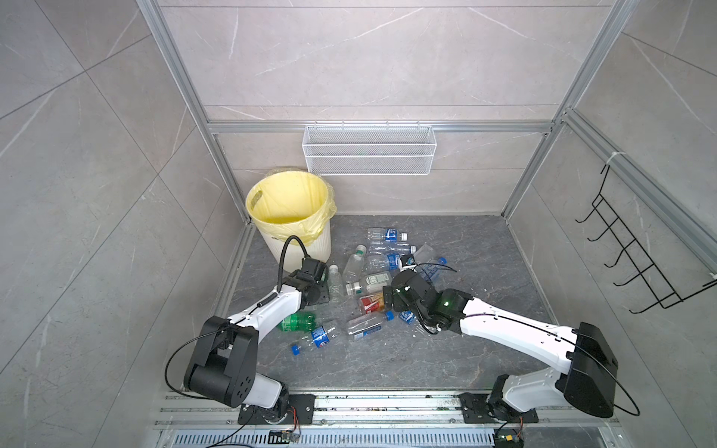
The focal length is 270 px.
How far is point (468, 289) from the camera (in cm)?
99.7
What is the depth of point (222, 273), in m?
1.087
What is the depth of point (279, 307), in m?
0.560
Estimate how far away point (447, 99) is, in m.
0.882
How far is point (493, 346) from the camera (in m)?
0.864
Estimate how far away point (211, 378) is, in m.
0.435
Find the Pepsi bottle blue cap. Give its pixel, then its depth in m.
(320, 336), 0.827 m
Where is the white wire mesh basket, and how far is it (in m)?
(323, 147), 0.985 m
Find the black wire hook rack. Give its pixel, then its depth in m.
(646, 268), 0.640 m
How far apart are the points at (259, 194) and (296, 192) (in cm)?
12.4
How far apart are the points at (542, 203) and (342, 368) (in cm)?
94.3
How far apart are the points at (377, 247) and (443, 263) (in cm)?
25.7
